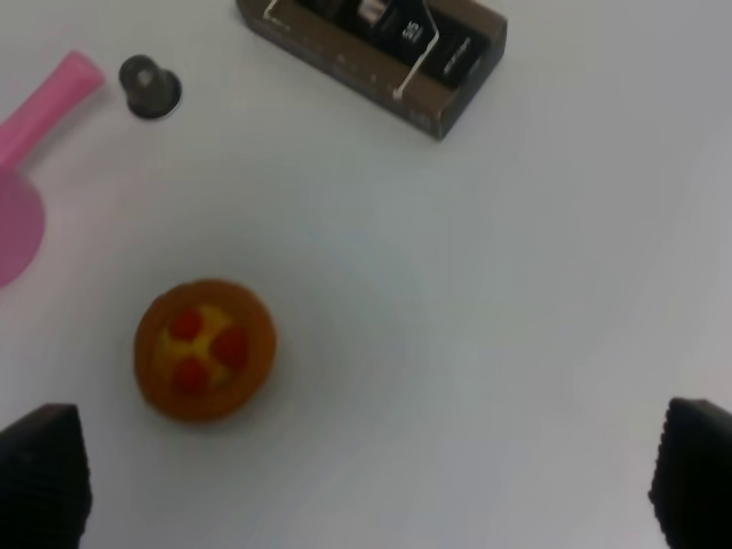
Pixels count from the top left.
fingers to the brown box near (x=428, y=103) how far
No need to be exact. 11 inches, roughly.
